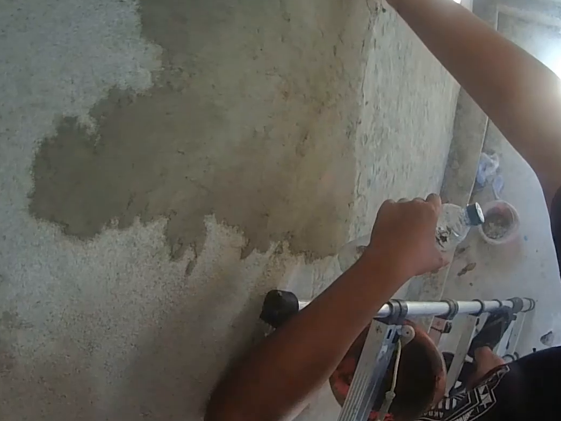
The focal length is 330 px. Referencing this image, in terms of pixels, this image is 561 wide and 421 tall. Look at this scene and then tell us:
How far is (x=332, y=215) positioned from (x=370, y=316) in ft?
0.68

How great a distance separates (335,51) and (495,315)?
117.5 cm

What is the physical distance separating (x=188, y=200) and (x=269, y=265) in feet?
0.56

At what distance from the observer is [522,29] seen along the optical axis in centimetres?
174.7

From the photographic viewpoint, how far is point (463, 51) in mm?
275

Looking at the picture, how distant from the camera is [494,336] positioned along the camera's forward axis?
998 mm

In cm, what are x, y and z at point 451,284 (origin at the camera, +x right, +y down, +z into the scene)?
(102.2, 47.9, 180.5)

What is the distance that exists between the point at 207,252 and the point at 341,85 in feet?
0.92

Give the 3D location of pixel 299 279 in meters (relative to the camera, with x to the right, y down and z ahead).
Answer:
(0.026, 0.102, 0.485)

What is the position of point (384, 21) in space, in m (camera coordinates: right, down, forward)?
(0.168, -0.323, 0.478)

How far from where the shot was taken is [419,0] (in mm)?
274

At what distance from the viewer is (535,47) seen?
1756mm

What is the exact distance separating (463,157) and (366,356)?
169.1 centimetres

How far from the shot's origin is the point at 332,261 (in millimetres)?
576

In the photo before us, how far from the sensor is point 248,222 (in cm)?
33.1

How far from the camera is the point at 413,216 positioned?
371 mm

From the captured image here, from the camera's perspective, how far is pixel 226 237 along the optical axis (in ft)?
1.01

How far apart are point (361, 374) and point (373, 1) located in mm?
653
